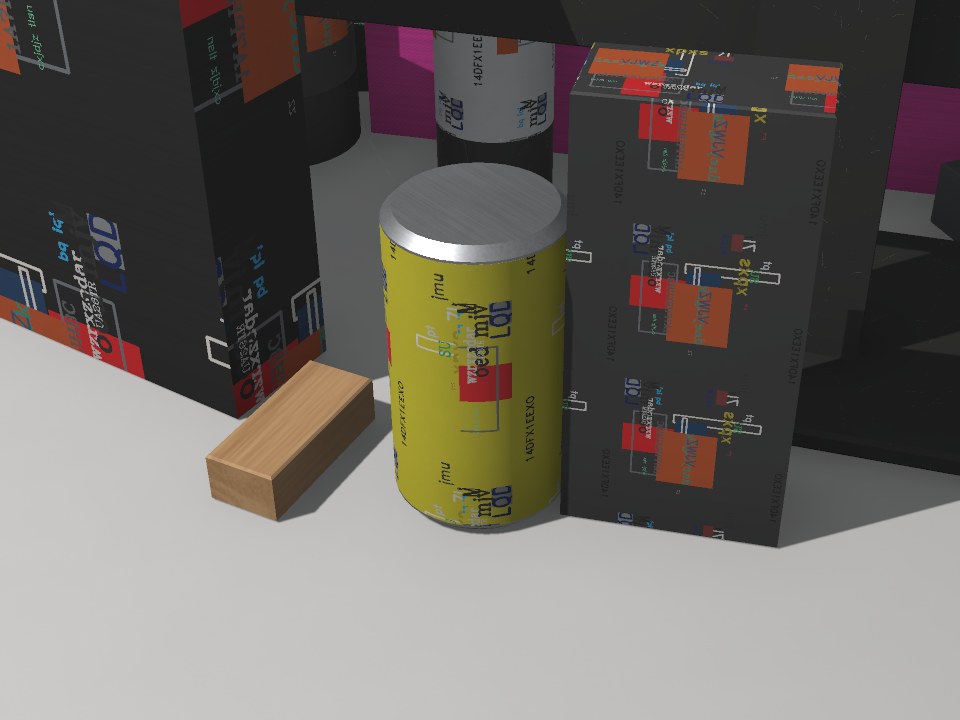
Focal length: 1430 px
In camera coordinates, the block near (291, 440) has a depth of 54.4 centimetres.
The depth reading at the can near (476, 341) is 48.0 centimetres.
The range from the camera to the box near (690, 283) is 46.8 centimetres.
